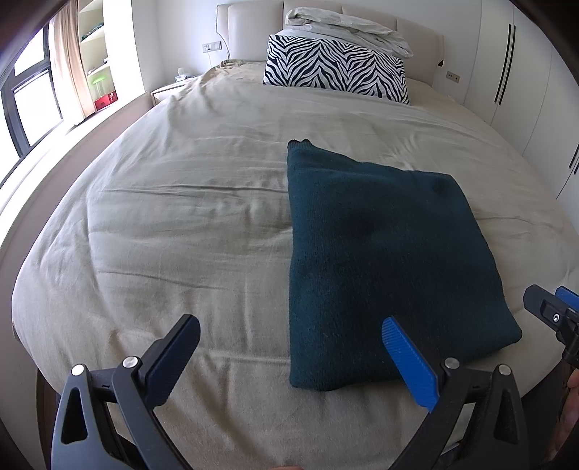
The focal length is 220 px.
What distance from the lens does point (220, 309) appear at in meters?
0.18

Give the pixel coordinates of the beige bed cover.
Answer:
(180, 217)

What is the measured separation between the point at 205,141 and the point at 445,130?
2.194ft

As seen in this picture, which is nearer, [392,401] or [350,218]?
[392,401]

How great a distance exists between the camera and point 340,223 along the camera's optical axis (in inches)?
7.10

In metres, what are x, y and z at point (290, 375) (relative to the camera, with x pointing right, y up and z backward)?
(0.000, -0.086, -0.135)

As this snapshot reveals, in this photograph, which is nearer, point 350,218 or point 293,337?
point 293,337

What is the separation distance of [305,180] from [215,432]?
0.787 ft

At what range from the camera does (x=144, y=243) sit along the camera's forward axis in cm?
21.2

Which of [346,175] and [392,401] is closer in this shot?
[392,401]

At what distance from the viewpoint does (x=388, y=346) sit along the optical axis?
0.10m

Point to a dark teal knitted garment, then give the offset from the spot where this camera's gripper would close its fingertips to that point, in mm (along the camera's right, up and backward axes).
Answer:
[384,260], offset (74, 26, -33)

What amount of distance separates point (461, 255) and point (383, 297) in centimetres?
10.9

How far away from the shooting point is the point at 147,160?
31.7 centimetres

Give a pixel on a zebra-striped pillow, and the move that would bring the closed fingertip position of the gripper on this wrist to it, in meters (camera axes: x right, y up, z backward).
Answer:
(336, 69), offset (0.176, 0.717, -0.490)

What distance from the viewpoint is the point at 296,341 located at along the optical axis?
0.455 feet

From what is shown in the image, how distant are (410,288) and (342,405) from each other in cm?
10.3

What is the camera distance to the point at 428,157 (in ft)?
1.18

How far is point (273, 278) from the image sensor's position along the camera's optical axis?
198 millimetres

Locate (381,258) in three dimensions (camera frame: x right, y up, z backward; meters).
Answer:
(0.072, -0.007, -0.165)
